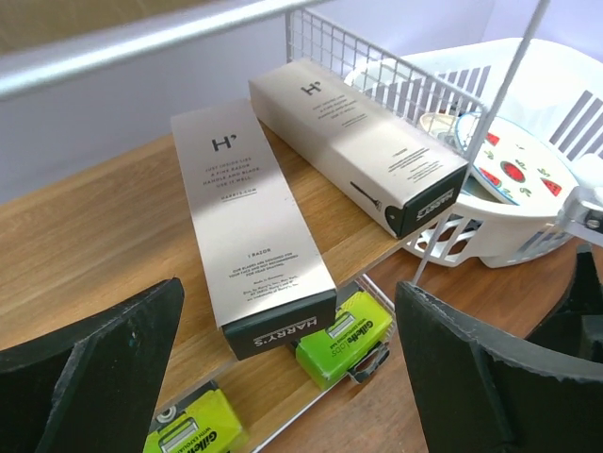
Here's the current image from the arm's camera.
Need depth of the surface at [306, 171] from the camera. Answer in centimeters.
26.6 centimeters
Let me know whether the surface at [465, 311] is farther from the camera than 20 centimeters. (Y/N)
Y
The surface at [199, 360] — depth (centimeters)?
18.4 centimeters
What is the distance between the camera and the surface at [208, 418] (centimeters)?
33.2 centimeters
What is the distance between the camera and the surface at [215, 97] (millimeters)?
418 millimeters
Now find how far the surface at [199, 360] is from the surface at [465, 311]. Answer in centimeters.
38.9 centimeters
